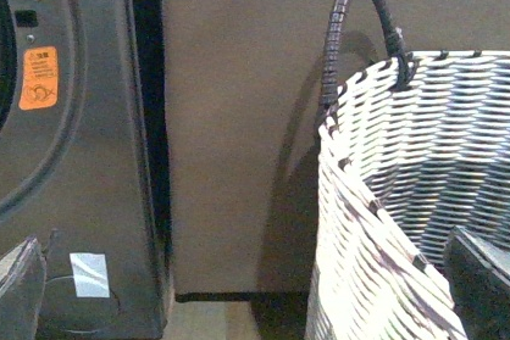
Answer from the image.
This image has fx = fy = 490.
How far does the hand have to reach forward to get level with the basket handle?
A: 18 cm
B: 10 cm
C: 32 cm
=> C
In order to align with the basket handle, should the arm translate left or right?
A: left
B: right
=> B
